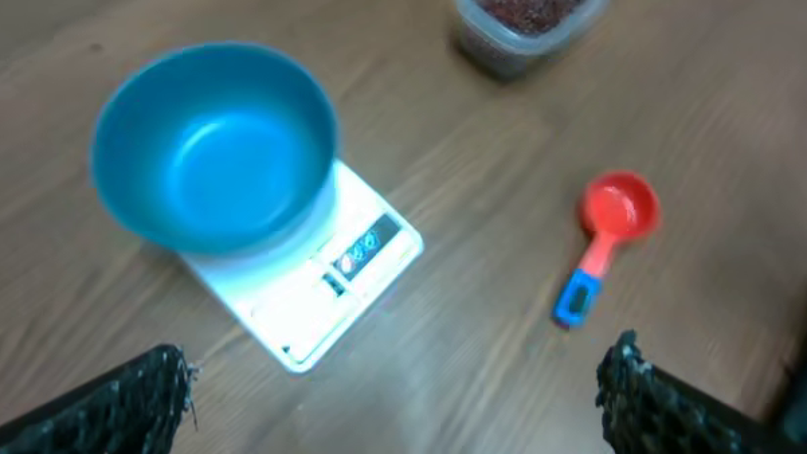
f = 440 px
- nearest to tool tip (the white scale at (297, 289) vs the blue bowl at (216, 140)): The white scale.
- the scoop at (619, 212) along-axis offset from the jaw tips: 30.1 centimetres.
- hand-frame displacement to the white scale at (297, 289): Left 8.2 centimetres, down 13.7 centimetres, forward 22.0 centimetres.
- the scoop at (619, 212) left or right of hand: Right.
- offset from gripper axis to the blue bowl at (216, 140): Left 15.6 centimetres, down 3.3 centimetres.
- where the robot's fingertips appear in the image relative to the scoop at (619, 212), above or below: Below.
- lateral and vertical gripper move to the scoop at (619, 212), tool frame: Right 20.9 centimetres, down 10.6 centimetres.
